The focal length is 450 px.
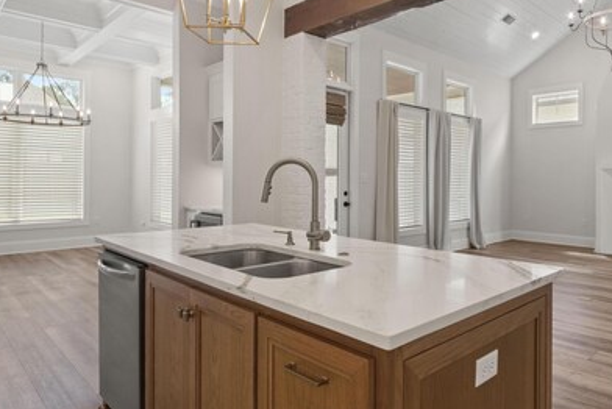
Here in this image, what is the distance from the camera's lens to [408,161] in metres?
6.52

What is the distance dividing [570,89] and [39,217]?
9.23 metres

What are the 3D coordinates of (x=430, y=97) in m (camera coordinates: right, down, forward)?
(1.96, -1.68, 6.77)

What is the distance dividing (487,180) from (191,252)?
23.0ft

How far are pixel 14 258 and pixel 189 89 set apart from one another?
430 cm

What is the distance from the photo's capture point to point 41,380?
10.3 feet

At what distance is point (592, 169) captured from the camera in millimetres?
7185

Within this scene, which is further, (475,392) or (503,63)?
(503,63)

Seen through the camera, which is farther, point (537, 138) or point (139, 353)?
point (537, 138)

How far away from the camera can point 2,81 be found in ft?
24.9

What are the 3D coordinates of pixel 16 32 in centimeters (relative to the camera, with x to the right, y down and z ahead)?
(-384, -237, 681)

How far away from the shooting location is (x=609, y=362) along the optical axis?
2.79 metres

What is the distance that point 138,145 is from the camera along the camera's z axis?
339 inches

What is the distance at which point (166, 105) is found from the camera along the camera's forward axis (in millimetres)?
7839

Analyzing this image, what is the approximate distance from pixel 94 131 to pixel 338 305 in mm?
8240

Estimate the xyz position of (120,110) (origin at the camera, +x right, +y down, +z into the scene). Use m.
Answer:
(-3.19, -1.70, 8.64)

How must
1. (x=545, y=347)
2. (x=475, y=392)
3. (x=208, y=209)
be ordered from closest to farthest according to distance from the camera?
(x=475, y=392), (x=545, y=347), (x=208, y=209)

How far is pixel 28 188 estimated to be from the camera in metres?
7.97

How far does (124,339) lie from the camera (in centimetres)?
230

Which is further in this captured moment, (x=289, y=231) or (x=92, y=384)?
(x=92, y=384)

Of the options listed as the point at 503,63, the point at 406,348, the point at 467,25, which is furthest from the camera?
the point at 503,63

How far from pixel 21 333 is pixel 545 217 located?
7779 mm

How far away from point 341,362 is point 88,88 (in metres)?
8.46
